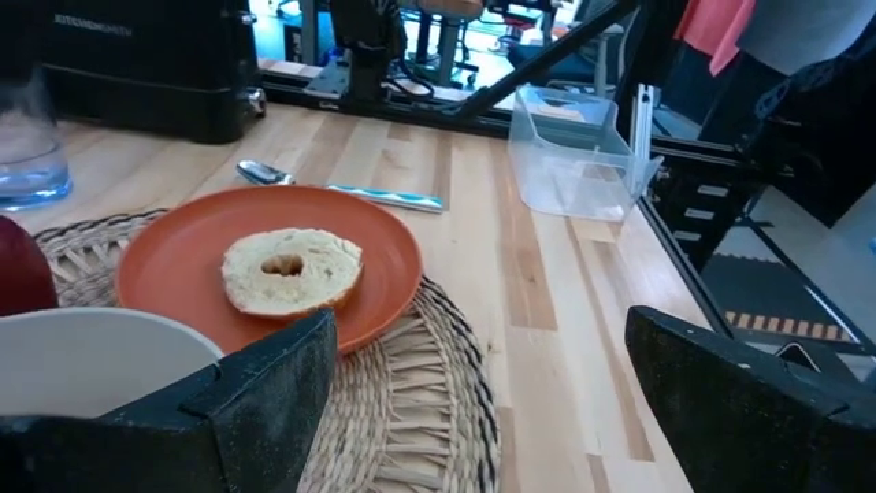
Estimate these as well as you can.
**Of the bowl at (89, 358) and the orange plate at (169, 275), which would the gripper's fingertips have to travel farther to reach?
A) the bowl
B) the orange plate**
B) the orange plate

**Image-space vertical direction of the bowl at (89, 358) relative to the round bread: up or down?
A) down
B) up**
A) down

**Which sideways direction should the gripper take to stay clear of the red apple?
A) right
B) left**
A) right

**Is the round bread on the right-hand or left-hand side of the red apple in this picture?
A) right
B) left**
A) right

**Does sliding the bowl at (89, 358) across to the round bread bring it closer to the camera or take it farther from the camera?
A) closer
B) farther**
B) farther

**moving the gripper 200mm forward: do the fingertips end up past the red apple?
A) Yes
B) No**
A) Yes

